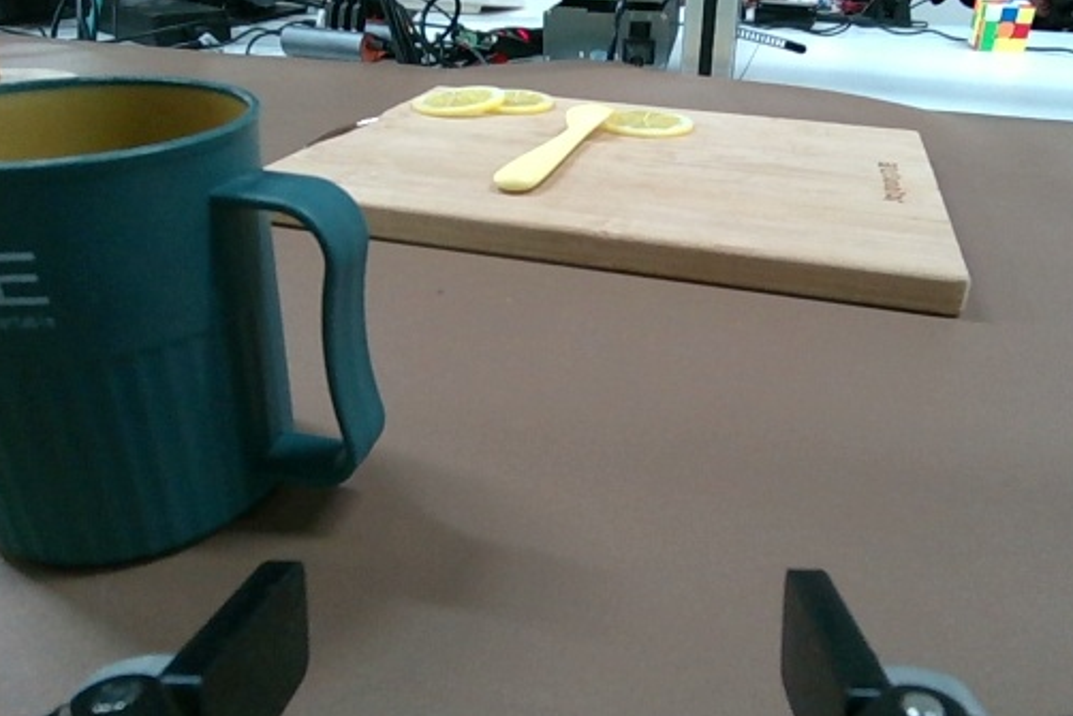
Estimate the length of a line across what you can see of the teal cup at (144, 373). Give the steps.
True size ≈ 12.0 cm
Edges: (119, 80), (160, 555)
Size in the image = √((160 − 119)² + (555 − 80)²) = 477 px
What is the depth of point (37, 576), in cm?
18.6
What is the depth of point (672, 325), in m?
0.309
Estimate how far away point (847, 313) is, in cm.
32.4
